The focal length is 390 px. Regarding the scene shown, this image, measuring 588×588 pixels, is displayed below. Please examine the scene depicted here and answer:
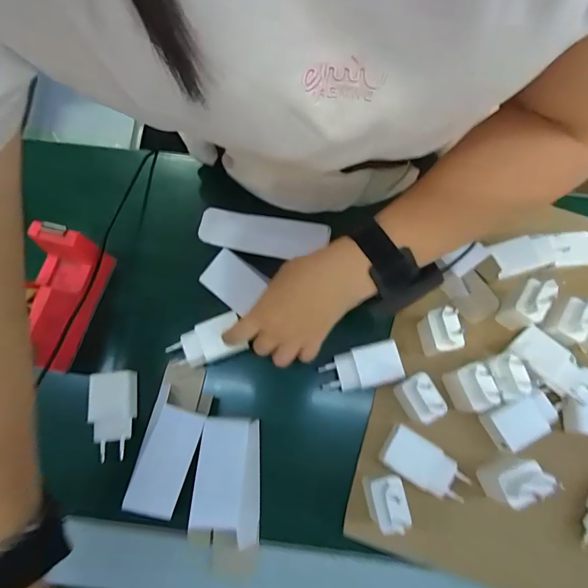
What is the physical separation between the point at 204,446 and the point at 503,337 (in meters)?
0.317

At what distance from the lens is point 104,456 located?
1.206ft

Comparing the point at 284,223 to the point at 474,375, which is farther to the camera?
the point at 284,223

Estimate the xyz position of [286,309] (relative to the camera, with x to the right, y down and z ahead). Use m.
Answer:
(-0.006, 0.013, 0.330)

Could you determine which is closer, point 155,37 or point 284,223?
point 155,37

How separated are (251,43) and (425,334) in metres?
0.317

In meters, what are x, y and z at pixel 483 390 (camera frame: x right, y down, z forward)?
(0.165, 0.084, 0.338)

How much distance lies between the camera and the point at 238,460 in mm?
347

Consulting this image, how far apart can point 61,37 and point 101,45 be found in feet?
0.054

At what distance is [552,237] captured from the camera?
410mm

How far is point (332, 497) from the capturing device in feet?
2.467

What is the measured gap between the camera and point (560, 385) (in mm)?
363

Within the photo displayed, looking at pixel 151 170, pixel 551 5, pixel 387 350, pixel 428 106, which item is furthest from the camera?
pixel 151 170

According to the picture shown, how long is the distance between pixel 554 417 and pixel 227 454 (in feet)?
1.012

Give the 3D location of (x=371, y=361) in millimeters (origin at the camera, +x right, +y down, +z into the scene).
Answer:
(76, 66, 381)

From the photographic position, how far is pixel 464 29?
0.512 ft

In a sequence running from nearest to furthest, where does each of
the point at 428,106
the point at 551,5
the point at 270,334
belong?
the point at 551,5 → the point at 428,106 → the point at 270,334

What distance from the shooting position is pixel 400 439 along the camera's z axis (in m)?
0.358

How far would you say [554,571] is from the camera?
1.232 feet

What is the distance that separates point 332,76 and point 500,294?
1.051ft

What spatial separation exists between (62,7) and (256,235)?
0.858 ft

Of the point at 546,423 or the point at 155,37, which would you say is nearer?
the point at 155,37

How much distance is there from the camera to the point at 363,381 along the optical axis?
37.7 centimetres
